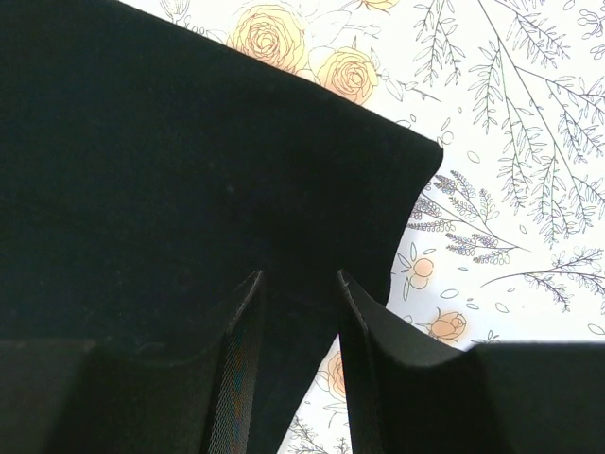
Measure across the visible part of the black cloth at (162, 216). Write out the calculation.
Actual size ≈ 16.8 cm
Edges: (107, 336), (238, 54)
Apparent size = √((238 − 107)² + (336 − 54)²) = 311 px
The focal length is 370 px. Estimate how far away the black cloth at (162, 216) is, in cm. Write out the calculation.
Distance = focal length × actual size / apparent size = 370 × 16.8 / 311 = 20.0 cm
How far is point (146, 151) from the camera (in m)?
0.183
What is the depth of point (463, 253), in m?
0.195
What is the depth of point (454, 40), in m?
0.170
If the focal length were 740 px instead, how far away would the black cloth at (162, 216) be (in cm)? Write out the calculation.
Distance = focal length × actual size / apparent size = 740 × 16.8 / 311 = 40.0 cm
